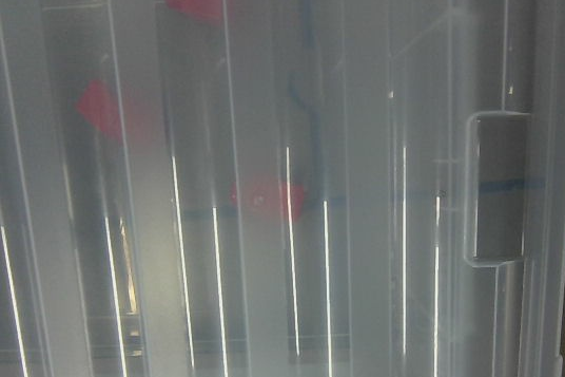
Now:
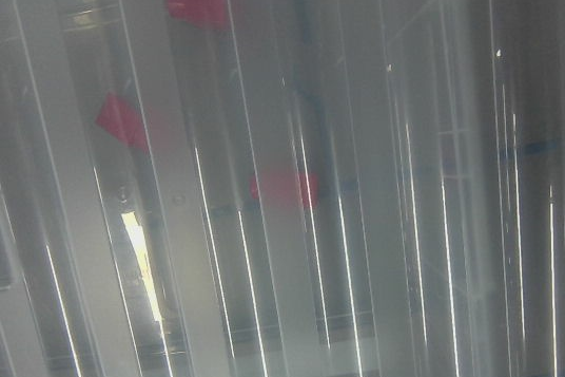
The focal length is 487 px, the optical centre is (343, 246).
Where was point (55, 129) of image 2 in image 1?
[26, 108]
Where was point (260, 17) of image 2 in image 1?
[259, 13]
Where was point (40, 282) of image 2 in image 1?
out of view
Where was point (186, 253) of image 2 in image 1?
[154, 255]
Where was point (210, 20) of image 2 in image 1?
[205, 10]
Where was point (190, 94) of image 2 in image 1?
[175, 86]
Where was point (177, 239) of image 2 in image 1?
[146, 239]
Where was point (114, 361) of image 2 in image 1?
[65, 362]
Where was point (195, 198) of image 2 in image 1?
[170, 197]
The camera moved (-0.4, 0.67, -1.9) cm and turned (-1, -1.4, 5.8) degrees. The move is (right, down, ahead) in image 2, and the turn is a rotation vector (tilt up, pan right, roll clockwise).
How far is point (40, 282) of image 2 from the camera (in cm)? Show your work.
Same point in image 1: out of view, so can't triangulate
Depth: about 31.2 cm
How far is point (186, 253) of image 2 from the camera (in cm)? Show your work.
Same point in image 1: (154, 255)
Lens distortion: small
Corrected for the turn = (154, 255) rotated by (1, 1.4, -5.8) degrees = (169, 265)
Disparity in x = 169 - 186 = -17 px
Pixels from centre = 169 - 343 = -174 px
Depth = (focal length * move right - pixels from centre * move ahead) / disparity = (487 * (-0.4) - (-174) * (-1.9)) / (-17) = (-194.8 - 330.6) / (-17) = -525.4 / (-17) = 30.9 cm
